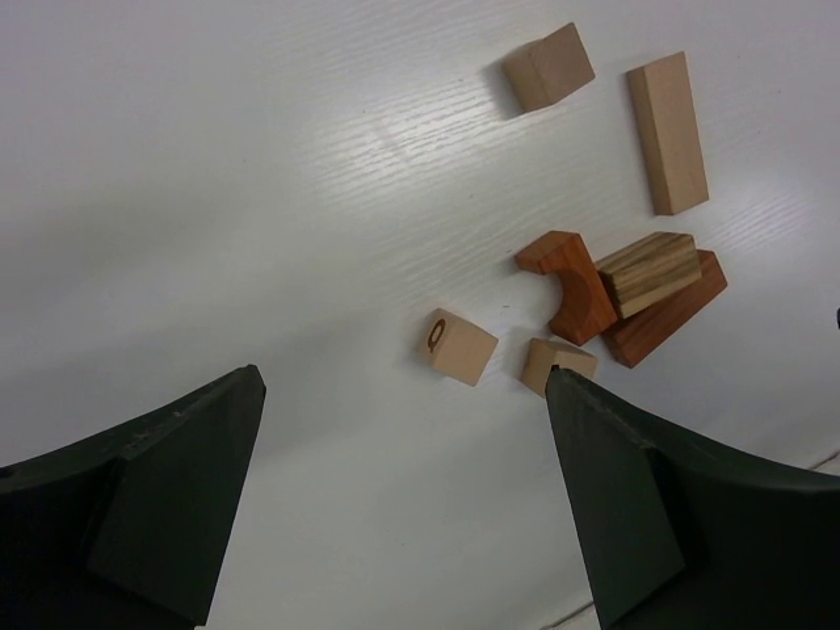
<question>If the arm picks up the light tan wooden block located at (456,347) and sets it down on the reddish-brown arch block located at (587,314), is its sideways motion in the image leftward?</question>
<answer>No</answer>
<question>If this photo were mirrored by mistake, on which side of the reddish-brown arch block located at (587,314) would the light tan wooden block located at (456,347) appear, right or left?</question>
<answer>Right</answer>
